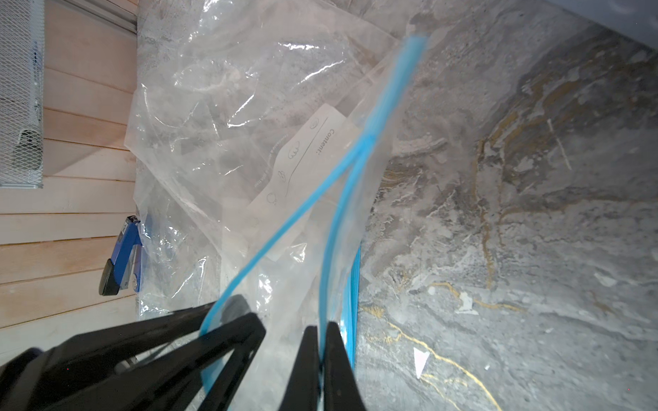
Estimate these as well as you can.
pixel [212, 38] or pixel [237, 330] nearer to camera Pixel [237, 330].
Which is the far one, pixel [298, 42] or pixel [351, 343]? Pixel [298, 42].
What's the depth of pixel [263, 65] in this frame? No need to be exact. About 10 inches.
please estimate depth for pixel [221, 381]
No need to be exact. About 4 inches.
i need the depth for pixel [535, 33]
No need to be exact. About 5 inches.
